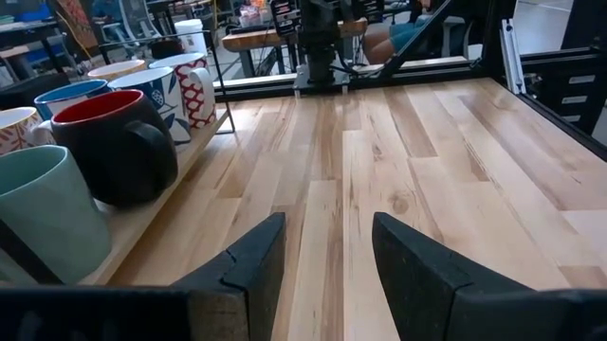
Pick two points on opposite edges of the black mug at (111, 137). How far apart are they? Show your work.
Physical span: about 12.7 cm
Opposite edges: (78, 103), (163, 190)
Span in the image = sqrt((163 - 78)^2 + (190 - 103)^2) = 122 px
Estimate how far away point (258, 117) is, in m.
0.635
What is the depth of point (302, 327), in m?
0.247
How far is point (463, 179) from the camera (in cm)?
37.8
